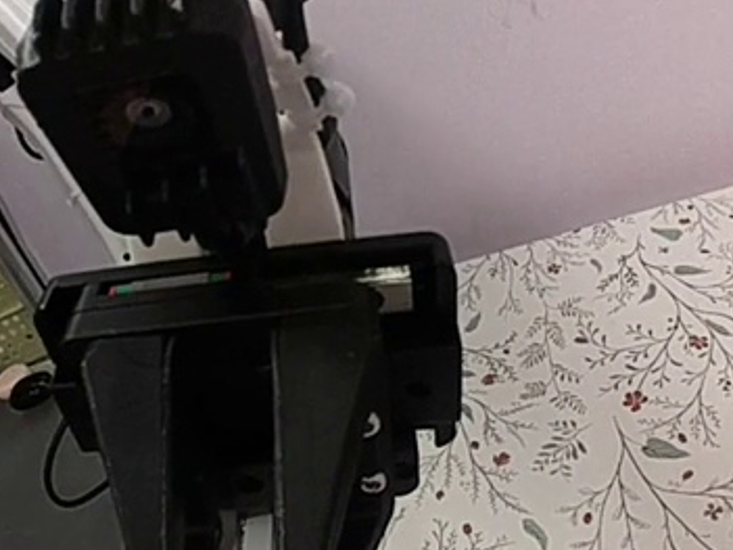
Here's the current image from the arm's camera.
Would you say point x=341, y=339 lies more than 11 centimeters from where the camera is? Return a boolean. True
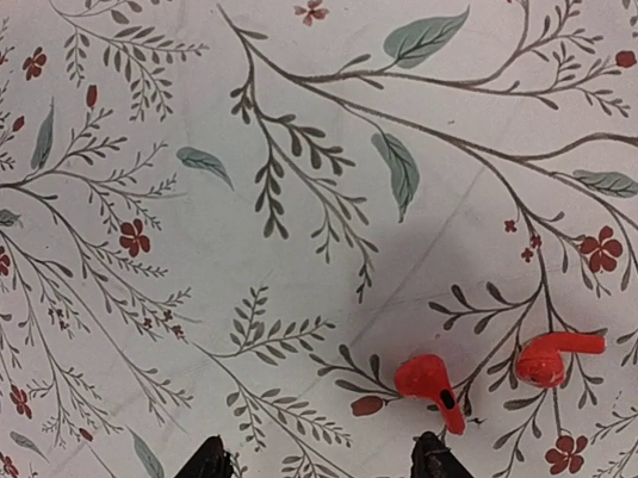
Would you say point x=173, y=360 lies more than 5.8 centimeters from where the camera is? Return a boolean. True
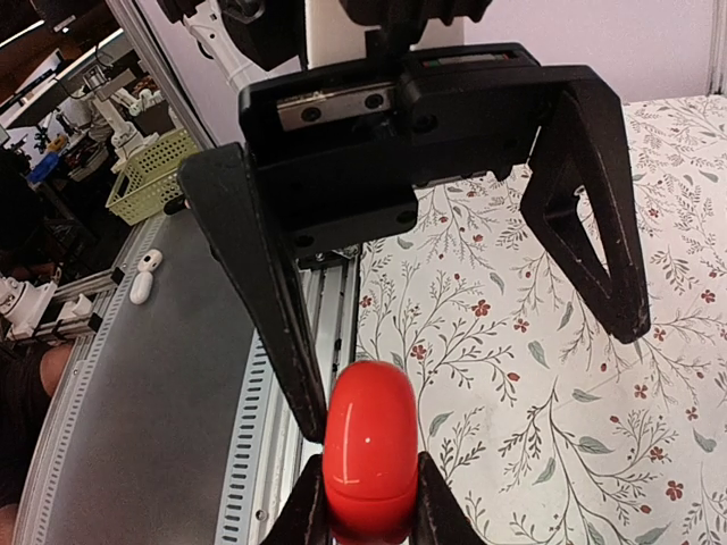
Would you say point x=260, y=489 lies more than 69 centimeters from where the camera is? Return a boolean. False
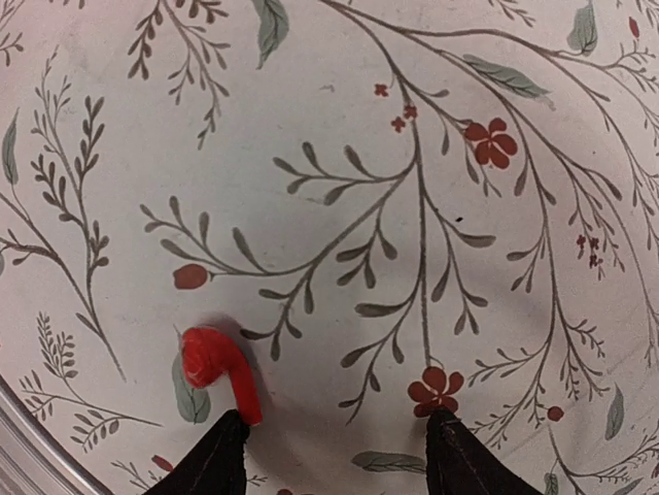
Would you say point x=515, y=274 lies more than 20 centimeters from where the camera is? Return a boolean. False
